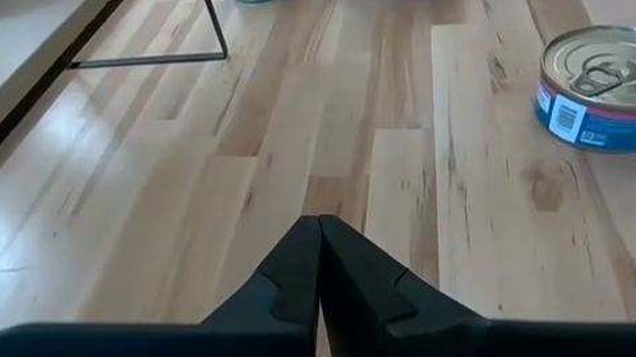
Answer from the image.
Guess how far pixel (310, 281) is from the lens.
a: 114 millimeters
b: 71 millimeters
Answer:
b
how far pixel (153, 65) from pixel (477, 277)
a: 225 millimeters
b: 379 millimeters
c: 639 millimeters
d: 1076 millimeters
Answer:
b
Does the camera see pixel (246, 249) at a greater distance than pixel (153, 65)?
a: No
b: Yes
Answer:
a
